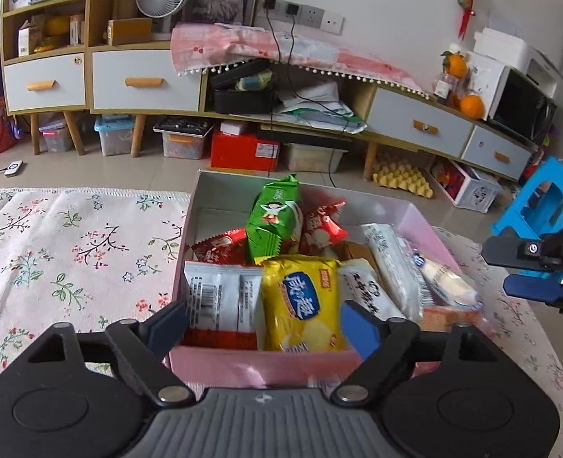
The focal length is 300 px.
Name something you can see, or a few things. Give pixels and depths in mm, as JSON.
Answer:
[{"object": "long low cabinet", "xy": [143, 80], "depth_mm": 765}, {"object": "barcode", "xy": [208, 295], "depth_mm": 178}, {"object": "pink box", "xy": [265, 365], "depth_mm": 157}, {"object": "red box", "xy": [245, 150], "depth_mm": 978}, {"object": "yellow packet", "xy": [302, 304], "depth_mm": 197}, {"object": "floral cloth", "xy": [41, 251], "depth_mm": 214}]

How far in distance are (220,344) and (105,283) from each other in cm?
11.7

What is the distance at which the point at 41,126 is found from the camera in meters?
0.812

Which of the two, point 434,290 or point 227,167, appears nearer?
point 434,290

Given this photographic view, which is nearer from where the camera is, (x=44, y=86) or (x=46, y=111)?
(x=44, y=86)

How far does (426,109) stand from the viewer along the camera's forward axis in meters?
0.934

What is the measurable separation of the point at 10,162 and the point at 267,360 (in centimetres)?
125.9

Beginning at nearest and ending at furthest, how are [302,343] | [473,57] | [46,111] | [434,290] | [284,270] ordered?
1. [302,343]
2. [284,270]
3. [434,290]
4. [46,111]
5. [473,57]

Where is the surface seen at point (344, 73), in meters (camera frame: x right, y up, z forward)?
(0.203, 0.485, 0.844)

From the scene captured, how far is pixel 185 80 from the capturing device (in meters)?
0.799

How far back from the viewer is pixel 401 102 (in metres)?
0.915

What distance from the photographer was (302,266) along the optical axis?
211 mm

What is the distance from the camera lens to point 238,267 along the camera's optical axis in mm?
189

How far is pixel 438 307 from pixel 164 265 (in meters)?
0.225

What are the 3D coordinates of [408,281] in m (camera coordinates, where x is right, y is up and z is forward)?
(0.114, -0.046, 0.251)

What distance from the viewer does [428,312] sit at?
206 mm

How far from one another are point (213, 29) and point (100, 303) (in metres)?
0.889

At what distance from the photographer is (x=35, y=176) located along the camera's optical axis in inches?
30.65
